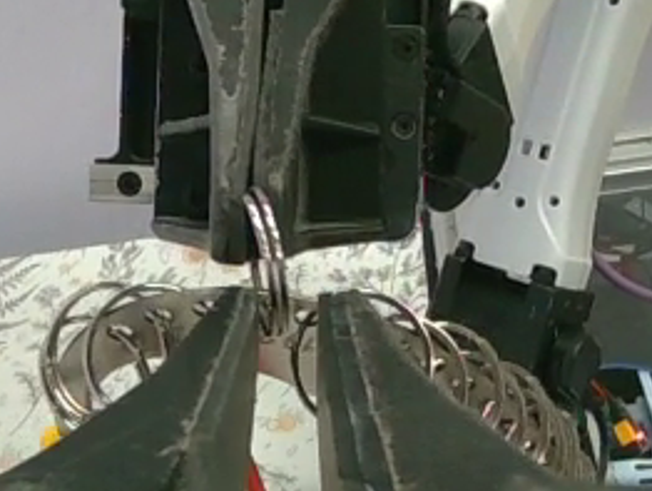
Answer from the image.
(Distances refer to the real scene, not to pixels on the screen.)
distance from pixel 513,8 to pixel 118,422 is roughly 32.4 centimetres
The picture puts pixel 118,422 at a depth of 9.2 centimetres.
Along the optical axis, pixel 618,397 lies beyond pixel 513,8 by 26.1 centimetres.
